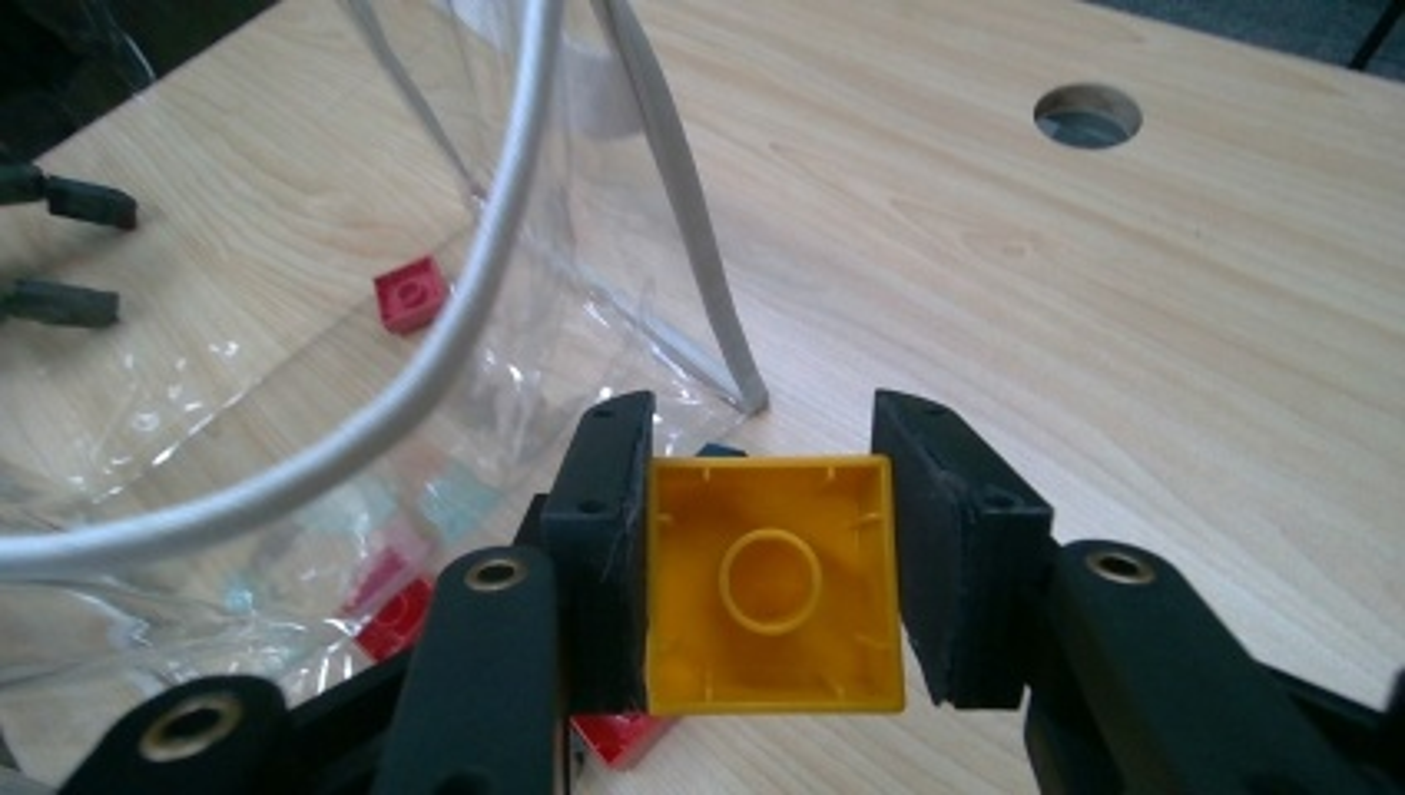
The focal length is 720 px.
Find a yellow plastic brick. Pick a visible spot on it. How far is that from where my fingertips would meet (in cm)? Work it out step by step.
Where the fingertips would meet: at (758, 453), depth ≈ 11.2 cm
Yellow plastic brick: at (773, 564), depth ≈ 9.0 cm
Ahead = object depth - fingertip depth = 9.0 - 11.2 = -2.2 cm
Right of the fingertips ≈ 0.0 cm
Down from the fingertips ≈ 1.2 cm
Distance = √(ahead² + right² + down²) = √((-2.2)² + 0.0² + 1.2²) = 2.5 cm
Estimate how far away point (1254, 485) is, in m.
0.254
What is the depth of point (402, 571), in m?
0.289
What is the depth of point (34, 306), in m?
0.360
